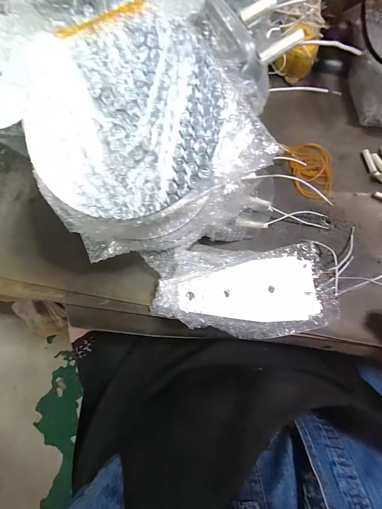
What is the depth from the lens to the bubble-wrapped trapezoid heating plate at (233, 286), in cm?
25.4
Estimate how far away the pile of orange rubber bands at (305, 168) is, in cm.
32.7
